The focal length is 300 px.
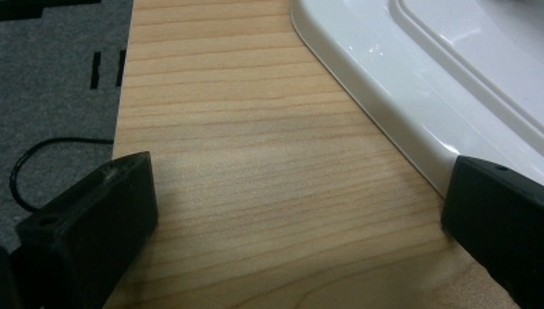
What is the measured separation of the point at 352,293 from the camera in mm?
89

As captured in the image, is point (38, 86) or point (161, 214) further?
point (38, 86)

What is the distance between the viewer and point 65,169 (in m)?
0.713

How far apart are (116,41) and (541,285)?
3.456ft

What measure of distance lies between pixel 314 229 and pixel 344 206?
0.013 m

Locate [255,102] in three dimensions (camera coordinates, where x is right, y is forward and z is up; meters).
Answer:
(-0.007, 0.118, 0.021)

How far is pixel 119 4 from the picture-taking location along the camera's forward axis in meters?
0.962

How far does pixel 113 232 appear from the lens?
66 mm

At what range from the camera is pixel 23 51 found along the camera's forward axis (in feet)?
2.854

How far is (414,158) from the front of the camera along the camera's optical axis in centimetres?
10.5

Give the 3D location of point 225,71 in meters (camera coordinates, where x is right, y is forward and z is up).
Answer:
(-0.020, 0.125, 0.035)

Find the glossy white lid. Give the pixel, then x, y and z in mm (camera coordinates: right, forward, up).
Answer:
(460,80), at (76, 118, 30)

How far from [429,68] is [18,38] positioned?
3.863 ft

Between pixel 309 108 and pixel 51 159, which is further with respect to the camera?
pixel 51 159

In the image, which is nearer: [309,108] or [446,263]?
[446,263]

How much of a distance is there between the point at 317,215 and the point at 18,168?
0.882 m

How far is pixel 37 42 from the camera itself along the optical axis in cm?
88.5

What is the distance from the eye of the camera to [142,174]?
7.7 centimetres
